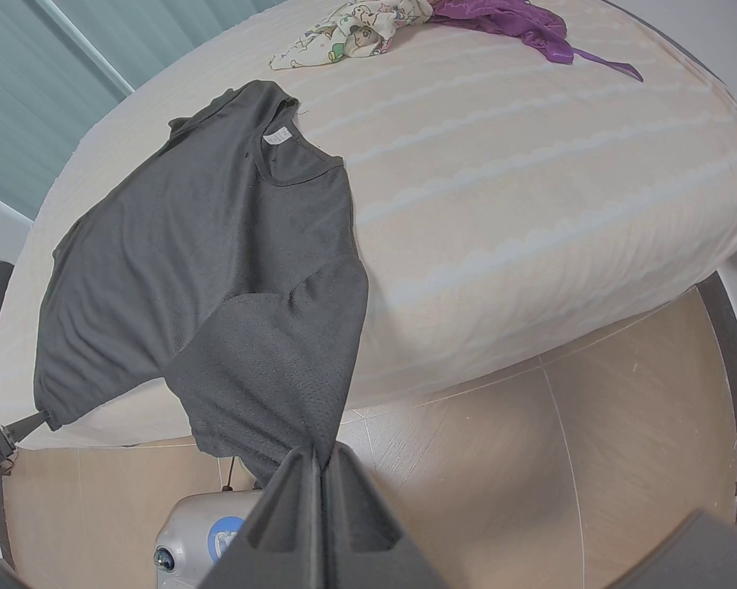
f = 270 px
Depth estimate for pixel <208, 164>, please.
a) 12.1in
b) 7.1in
a

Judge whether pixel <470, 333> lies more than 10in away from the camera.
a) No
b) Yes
a

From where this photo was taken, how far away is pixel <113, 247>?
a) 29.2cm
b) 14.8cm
a

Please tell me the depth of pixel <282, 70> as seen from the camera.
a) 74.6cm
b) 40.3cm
b

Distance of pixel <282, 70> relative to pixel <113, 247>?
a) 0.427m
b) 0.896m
a

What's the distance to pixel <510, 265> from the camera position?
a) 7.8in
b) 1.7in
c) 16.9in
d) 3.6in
a

